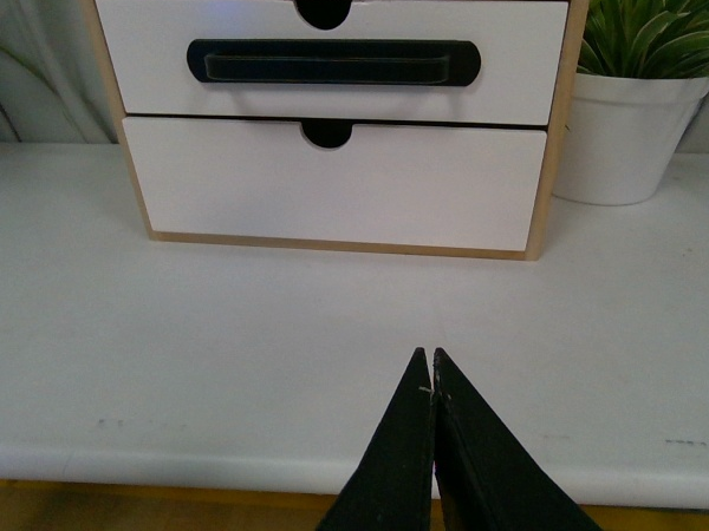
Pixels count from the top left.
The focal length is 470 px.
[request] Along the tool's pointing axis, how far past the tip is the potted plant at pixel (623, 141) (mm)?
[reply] 366 mm
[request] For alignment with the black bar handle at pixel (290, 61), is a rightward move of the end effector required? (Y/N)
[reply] N
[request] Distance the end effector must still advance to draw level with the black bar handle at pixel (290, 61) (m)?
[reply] 0.250 m
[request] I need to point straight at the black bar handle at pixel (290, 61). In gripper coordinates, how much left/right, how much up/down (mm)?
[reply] left 66 mm and up 25 mm
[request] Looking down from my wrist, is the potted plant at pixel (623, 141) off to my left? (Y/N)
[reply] N
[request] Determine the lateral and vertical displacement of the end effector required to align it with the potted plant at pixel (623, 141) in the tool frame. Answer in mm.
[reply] right 225 mm and down 61 mm
